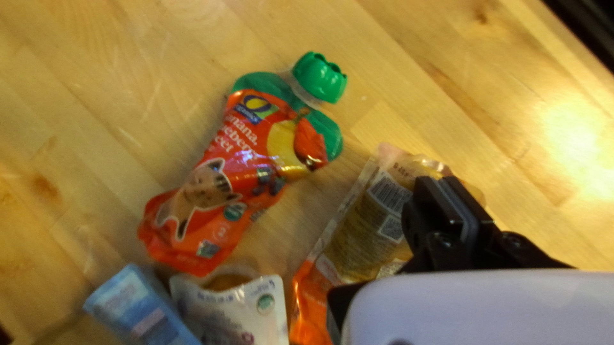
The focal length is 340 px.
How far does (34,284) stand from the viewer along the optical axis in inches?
7.95

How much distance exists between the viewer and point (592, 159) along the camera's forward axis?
197 mm

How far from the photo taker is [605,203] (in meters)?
0.20

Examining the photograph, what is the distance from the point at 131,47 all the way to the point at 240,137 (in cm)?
10.3

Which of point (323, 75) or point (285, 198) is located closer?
point (323, 75)

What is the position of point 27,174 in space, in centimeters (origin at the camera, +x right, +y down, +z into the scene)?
(-19.0, -0.3, 23.0)

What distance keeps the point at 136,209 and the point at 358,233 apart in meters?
0.15

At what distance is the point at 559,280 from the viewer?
0.08m

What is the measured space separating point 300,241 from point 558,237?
0.16 meters

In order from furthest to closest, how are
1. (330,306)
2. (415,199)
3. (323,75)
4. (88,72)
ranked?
(88,72)
(323,75)
(415,199)
(330,306)

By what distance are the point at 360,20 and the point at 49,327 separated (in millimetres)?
255

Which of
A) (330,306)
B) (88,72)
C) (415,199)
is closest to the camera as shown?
(330,306)

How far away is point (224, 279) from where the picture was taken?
0.21 metres

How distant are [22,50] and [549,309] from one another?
30.5 cm

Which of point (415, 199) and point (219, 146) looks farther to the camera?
point (219, 146)

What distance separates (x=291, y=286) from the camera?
0.22m

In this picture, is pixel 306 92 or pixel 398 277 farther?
pixel 306 92

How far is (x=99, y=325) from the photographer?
0.769 feet

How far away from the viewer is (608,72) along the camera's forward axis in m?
0.19

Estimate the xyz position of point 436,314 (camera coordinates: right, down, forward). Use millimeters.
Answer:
(28, 29, 72)

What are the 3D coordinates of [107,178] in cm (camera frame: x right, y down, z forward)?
(-13.2, 0.0, 22.5)

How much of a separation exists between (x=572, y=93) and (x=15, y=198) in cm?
36.1

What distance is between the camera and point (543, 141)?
0.650ft
